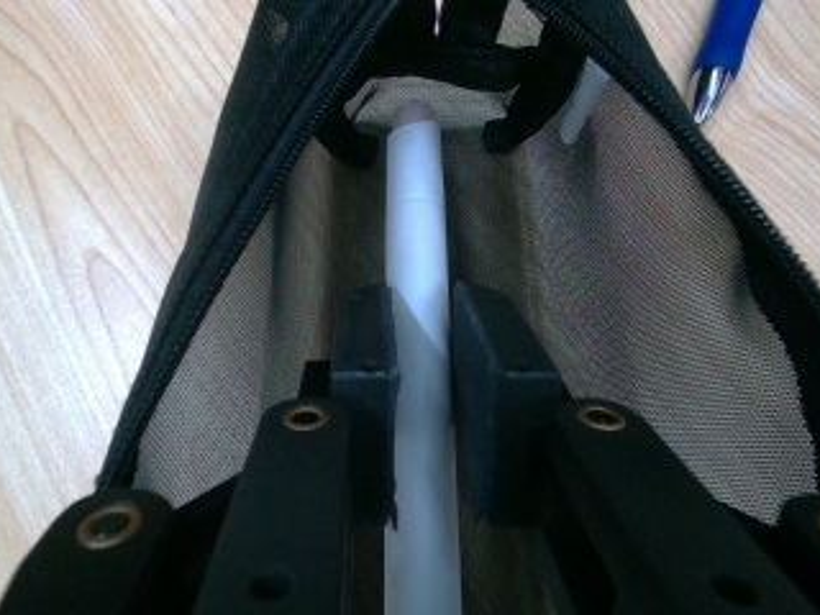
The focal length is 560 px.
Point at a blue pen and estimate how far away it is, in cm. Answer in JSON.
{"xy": [718, 60], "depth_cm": 15.1}
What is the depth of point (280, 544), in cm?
5.2
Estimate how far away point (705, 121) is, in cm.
15.6
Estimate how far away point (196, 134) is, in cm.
16.1
